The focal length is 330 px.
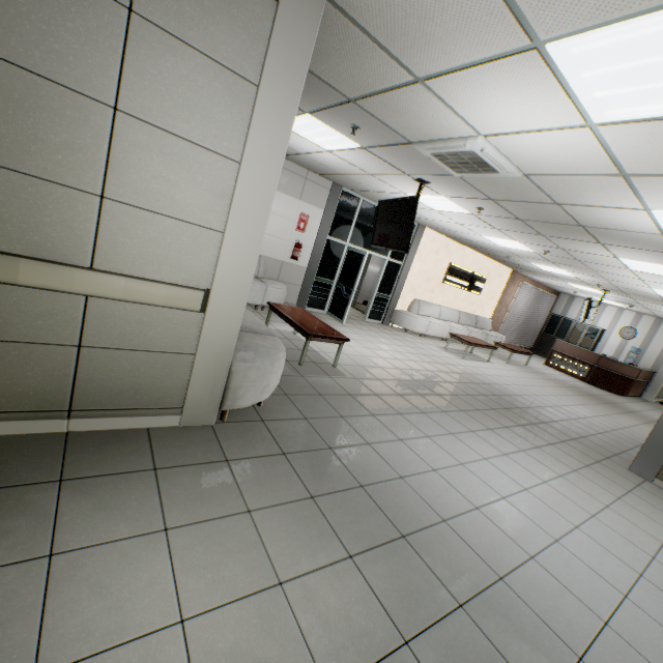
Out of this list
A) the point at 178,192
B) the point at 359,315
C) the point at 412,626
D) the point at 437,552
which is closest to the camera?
the point at 412,626

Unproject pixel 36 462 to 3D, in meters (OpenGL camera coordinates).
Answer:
(-1.80, -0.80, -2.02)

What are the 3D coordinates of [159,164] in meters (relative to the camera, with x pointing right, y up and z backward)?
(-1.07, 1.04, -2.06)

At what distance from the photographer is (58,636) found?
1.31 metres

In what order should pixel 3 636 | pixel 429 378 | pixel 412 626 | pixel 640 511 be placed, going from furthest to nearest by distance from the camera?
pixel 429 378 > pixel 640 511 > pixel 412 626 > pixel 3 636

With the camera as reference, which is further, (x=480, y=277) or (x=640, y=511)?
(x=480, y=277)

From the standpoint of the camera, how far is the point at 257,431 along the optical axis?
3041mm

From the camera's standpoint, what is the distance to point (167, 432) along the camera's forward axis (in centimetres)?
264

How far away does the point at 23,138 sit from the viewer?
1.72 m

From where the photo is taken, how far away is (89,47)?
1727 millimetres

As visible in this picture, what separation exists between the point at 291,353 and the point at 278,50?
3883 mm

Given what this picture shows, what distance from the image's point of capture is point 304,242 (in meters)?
8.33

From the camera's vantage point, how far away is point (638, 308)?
12.7 meters

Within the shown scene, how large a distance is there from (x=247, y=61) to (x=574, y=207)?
4.52 meters

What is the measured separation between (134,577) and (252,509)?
735mm

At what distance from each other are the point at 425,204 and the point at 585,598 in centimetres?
677

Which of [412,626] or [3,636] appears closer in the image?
[3,636]

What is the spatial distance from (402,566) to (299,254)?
7.25 metres

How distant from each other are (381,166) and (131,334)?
4786 millimetres

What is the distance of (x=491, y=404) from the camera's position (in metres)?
6.18

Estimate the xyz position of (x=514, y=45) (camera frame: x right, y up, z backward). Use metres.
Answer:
(1.15, 1.80, -2.08)

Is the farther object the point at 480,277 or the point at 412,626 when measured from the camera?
the point at 480,277

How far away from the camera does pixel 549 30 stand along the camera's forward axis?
6.22 feet
